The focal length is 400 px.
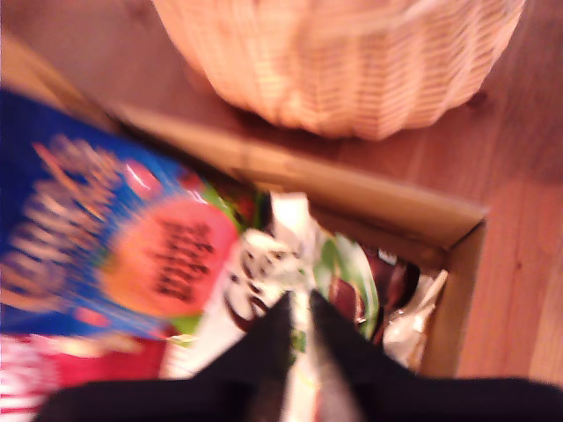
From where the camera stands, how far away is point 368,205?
212 millimetres

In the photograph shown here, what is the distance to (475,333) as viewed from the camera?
0.723 ft

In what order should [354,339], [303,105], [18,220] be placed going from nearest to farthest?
[354,339] < [18,220] < [303,105]

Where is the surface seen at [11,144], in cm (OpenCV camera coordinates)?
(-11.4, -2.9, 16.4)

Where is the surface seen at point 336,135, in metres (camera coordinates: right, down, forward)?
(0.029, -0.048, 0.239)

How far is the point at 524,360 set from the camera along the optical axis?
21.4 cm

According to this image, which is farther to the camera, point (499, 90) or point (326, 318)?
point (499, 90)

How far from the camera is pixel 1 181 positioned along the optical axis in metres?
0.16

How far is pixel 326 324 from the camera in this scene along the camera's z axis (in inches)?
4.22

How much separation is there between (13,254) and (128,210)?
1.95 inches

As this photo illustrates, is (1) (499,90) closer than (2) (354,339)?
No

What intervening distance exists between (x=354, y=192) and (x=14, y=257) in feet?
0.49

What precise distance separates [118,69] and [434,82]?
0.22 metres

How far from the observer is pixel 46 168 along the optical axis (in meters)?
0.17

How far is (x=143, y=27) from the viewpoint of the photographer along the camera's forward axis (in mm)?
306

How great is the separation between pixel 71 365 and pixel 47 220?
0.06 meters

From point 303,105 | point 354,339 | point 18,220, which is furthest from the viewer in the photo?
point 303,105

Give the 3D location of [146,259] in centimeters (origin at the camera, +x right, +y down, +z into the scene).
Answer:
(-6.8, 2.1, 19.2)

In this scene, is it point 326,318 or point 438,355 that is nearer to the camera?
point 326,318

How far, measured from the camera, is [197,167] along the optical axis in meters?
0.25

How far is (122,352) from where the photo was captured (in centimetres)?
18.3

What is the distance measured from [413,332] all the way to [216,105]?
0.19 m

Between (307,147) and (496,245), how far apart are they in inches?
5.09
